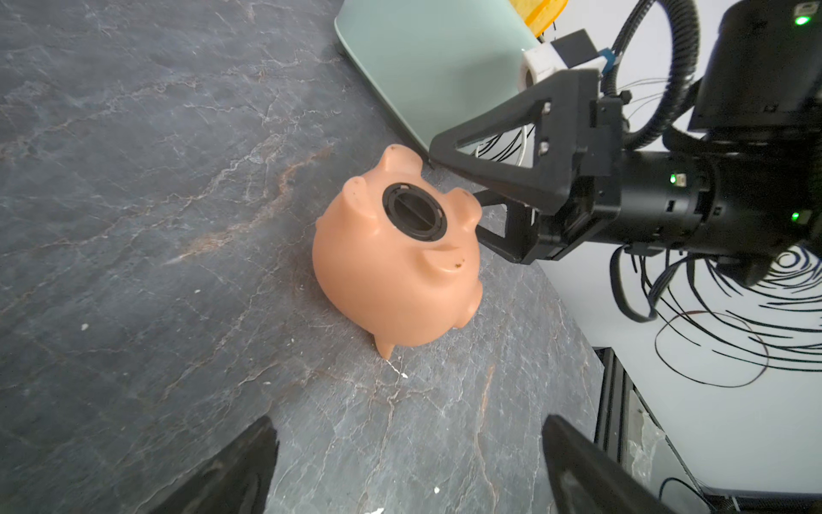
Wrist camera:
How far forward, along the gripper's axis, is the peach-tan piggy bank at pixel (395, 240) from the tips of the jaws? Use a full sentence.
For the fingertips to be even with the peach-tan piggy bank at pixel (395, 240), the arm must advance 82 mm.
Before approaching the peach-tan piggy bank at pixel (395, 240), how far must I move horizontally and vertically to be lined up? Use a full sentence.
To aim the arm at the peach-tan piggy bank at pixel (395, 240), jog it 7 mm left and 26 mm up.
